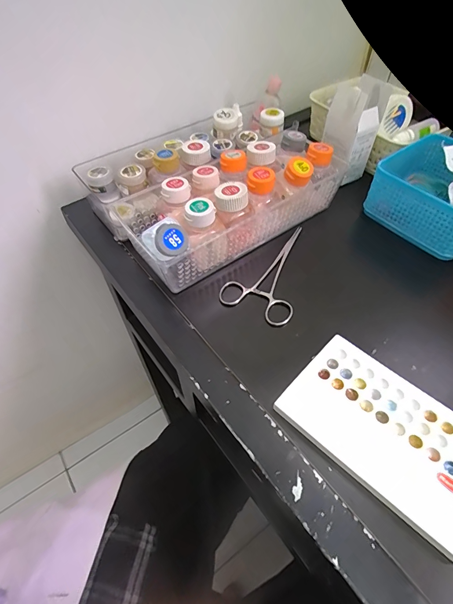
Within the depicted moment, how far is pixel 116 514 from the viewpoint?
1.154 ft

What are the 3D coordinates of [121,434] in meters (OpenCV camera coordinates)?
(-0.300, 0.381, 0.972)

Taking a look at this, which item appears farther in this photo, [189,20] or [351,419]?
[189,20]

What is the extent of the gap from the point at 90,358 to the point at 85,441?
15.12 inches

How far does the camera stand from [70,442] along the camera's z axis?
92.2cm

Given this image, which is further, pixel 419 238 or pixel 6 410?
pixel 6 410

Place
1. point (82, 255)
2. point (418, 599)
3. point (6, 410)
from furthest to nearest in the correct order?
point (6, 410) → point (82, 255) → point (418, 599)

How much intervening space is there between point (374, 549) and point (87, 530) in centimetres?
26.5

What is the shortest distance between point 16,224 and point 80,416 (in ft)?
1.79

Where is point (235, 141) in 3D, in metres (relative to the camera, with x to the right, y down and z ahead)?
(0.012, -0.209, 0.441)

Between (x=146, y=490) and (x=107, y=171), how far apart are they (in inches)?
14.81

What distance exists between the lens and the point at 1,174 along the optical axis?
346 millimetres

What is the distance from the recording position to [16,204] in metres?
0.41

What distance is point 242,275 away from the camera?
397 millimetres

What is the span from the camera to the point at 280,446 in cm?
26.6

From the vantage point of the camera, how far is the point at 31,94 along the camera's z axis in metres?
0.27

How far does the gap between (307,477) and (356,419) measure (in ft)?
0.20

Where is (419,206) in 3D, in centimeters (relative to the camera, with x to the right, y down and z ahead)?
(21.5, -10.7, 37.8)

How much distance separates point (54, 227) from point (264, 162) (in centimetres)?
30.7

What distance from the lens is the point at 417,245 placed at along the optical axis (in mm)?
399

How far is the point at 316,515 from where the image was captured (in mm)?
237

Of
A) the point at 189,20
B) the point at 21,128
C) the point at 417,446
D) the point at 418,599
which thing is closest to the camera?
the point at 418,599

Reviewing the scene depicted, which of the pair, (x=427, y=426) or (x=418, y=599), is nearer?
(x=418, y=599)
